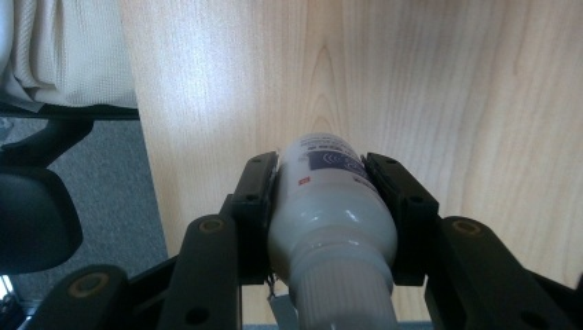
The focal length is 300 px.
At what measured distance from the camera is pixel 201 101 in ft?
0.66

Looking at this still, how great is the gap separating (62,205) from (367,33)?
254mm

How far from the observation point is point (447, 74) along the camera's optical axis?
0.20 metres

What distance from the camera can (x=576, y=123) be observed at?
21.2 cm

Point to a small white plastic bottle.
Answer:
(330, 206)

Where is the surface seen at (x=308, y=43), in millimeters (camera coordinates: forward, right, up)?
(189, 11, 77)

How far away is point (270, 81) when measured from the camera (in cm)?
19.8

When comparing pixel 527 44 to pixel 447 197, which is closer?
pixel 527 44

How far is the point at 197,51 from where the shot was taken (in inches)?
7.50

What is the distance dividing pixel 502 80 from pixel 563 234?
0.500 feet

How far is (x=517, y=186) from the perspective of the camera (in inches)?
9.09

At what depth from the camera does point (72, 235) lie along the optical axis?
0.777 feet

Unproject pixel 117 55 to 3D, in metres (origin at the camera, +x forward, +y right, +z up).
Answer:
(0.224, -0.131, 0.082)

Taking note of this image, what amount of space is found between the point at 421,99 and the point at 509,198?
0.11 meters

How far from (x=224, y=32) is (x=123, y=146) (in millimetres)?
765

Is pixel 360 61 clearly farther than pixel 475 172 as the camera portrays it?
No

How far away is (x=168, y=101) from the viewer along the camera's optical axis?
0.20m
